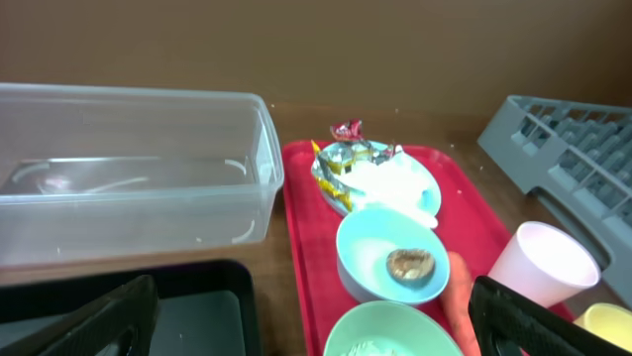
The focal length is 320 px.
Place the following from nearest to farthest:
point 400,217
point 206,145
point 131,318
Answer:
1. point 131,318
2. point 400,217
3. point 206,145

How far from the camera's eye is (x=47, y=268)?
0.301 meters

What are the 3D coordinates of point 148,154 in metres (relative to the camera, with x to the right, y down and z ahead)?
(-0.226, -0.032, 0.432)

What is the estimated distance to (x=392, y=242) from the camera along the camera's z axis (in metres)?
0.380

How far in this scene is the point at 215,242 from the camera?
1.128 feet

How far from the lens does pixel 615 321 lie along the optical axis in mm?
268

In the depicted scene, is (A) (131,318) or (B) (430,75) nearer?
(A) (131,318)

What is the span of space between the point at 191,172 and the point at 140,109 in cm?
9.8

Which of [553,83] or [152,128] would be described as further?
[553,83]

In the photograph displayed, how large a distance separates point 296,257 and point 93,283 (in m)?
0.183

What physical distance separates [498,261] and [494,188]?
218 millimetres

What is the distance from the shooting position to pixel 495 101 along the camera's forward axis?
731 mm

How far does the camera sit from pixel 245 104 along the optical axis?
1.382ft

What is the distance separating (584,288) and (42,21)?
75.4 cm

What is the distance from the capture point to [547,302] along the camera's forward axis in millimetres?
314

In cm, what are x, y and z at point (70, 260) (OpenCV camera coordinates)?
(-23.9, 8.0, 31.0)

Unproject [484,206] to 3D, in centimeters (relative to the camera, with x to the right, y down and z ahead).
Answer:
(24.9, 4.2, 47.1)

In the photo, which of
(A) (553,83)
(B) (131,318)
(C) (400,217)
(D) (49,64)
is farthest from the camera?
(A) (553,83)

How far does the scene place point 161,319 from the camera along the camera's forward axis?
282 mm

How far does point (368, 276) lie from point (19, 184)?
1.342 feet

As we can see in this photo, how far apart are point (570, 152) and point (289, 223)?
431 mm

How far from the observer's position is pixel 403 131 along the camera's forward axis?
62.4cm

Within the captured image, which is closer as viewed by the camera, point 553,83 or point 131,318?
point 131,318
